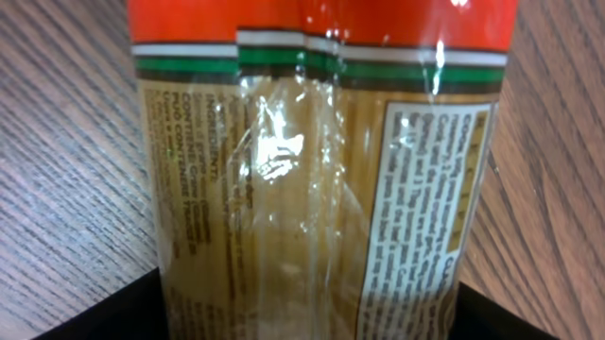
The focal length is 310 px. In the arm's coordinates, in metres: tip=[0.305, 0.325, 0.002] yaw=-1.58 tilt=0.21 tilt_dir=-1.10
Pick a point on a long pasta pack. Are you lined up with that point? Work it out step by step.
Long pasta pack: at (319, 100)
Going straight down, the gripper lands at: (294, 264)
Offset right in the picture ~ 0.000 m
Offset up in the picture ~ 0.057 m
Picture right, in the arm's axes = (cos(yaw), sin(yaw)) = (cos(-1.58), sin(-1.58)) = (-0.009, -1.000)
Picture up, in the arm's axes = (-sin(yaw), cos(yaw)) = (1.000, -0.009)
Move = offset right * picture right + offset up * picture up = 0.000 * (-0.009, -1.000) + 0.057 * (1.000, -0.009) = (0.057, -0.001) m
Goal = tip + move = (0.305, 0.325) + (0.057, -0.001) = (0.362, 0.324) m
Distance to move = sqrt(0.057**2 + (-0.001)**2) = 0.057 m
Lined up (within 0.02 m)? 0.057 >= 0.02, so no
